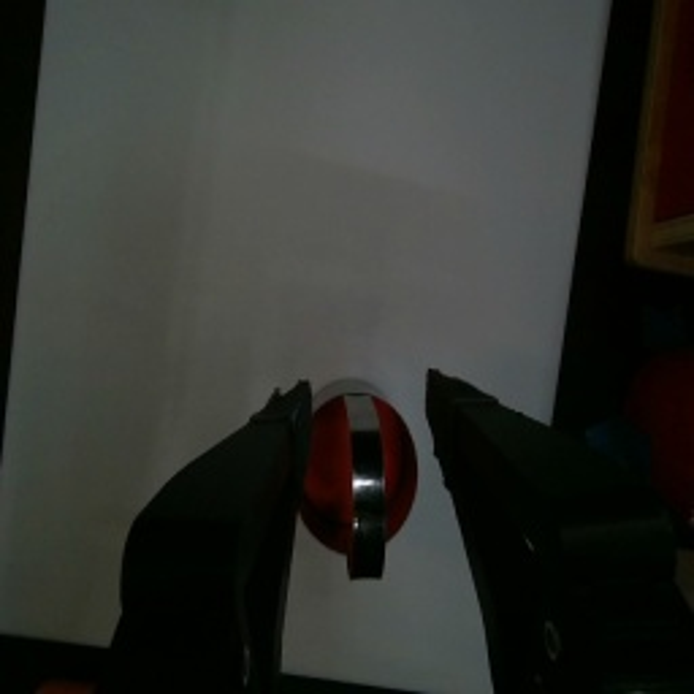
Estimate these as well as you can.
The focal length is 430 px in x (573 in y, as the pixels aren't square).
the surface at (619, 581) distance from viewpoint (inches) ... 3
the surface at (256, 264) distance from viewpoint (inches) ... 8
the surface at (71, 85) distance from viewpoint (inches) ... 7
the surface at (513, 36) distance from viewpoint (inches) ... 8
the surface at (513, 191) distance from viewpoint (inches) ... 8
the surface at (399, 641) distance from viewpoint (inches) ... 9
